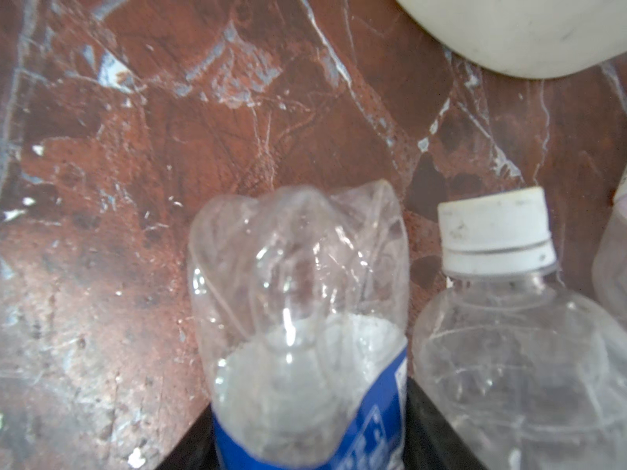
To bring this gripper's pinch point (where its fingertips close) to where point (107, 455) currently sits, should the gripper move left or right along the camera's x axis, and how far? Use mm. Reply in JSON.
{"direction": "left", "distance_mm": 71}

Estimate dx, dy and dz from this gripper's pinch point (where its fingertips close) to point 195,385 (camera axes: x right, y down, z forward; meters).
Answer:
(-0.043, 0.001, 0.003)

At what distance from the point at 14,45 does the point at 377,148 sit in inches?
4.92

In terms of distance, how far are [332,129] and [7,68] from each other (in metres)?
0.105

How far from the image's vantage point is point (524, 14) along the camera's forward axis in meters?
0.096

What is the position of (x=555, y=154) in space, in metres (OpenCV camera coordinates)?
(0.128, -0.040, 0.138)

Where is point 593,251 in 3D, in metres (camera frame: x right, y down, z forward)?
(0.156, 0.008, 0.145)

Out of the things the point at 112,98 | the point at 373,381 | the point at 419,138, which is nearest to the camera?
the point at 373,381

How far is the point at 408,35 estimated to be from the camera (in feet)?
0.381

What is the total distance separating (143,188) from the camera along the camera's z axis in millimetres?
92

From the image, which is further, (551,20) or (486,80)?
(486,80)

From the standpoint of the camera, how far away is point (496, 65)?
121 mm

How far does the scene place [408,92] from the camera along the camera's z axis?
4.59 inches

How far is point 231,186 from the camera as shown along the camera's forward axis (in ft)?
0.326

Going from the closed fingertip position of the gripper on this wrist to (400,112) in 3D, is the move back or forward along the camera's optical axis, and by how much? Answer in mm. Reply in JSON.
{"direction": "forward", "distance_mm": 22}

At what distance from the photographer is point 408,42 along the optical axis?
11.6 centimetres

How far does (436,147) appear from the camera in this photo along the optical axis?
0.395ft

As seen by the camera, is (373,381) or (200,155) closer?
(373,381)

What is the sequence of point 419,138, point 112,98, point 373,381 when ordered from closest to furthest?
point 373,381
point 112,98
point 419,138

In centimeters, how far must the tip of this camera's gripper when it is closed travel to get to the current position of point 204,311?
4.7

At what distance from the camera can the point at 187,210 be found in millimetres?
96

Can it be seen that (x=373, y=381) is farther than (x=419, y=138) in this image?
No

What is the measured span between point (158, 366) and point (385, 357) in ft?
0.258

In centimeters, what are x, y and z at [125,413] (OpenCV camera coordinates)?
(-6.5, 5.8, 9.2)

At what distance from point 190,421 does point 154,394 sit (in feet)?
0.051

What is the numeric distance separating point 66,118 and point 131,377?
0.083 m
